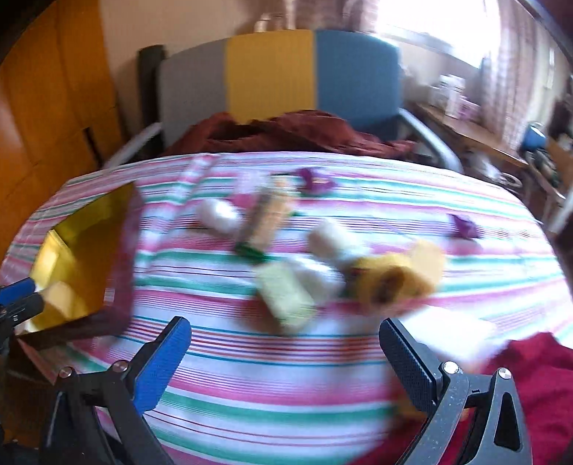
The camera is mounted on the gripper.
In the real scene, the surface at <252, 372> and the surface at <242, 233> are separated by 16.8 centimetres, point to point.
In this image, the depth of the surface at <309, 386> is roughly 17.1 centimetres.
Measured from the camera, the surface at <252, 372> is 18.1 centimetres away.
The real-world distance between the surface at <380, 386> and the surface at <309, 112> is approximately 65.5 centimetres.
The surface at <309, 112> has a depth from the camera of 59.3 centimetres.
